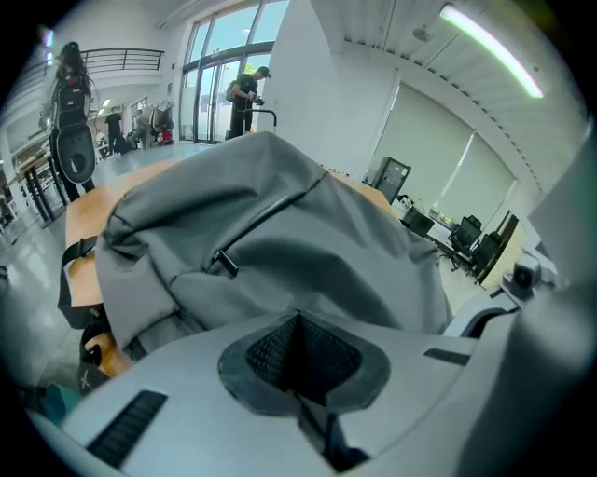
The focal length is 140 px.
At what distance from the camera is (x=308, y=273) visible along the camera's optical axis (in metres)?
0.123

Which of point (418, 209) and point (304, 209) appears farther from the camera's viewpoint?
point (418, 209)

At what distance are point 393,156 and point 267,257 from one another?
3063 mm

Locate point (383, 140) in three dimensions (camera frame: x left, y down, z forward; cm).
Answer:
(-155.5, -179.7, 195.6)

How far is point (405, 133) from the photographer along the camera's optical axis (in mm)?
1744

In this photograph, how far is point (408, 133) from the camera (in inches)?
67.84

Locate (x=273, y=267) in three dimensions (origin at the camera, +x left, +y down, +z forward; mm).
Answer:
(20, 24, 122)

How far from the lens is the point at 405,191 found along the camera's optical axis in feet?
7.557

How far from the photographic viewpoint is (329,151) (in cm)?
230.8

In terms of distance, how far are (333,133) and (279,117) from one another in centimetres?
109.7

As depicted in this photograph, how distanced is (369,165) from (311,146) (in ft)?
3.795

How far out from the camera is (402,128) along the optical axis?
1707 mm

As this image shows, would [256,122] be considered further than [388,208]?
Yes

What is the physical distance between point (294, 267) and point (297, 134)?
2.989 metres

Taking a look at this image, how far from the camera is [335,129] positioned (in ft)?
6.746

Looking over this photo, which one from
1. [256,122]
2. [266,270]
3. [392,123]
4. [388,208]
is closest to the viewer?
[266,270]

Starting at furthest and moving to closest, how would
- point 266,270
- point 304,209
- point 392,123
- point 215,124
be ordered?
point 215,124 > point 392,123 > point 304,209 > point 266,270

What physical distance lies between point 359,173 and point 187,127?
5.185 meters

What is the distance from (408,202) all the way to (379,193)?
7.653 feet

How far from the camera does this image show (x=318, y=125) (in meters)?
2.101

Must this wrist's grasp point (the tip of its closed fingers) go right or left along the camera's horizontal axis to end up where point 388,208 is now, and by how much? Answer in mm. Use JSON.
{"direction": "right", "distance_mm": 377}

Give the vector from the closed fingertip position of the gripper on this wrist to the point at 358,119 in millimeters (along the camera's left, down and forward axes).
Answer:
(-1048, -2122, 1733)

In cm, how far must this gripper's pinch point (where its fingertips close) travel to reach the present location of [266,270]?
4.5

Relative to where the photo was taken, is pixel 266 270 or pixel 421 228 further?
pixel 421 228

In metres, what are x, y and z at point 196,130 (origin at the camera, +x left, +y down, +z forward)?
(3.029, -3.313, 3.038)

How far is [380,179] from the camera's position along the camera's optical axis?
1.857 metres
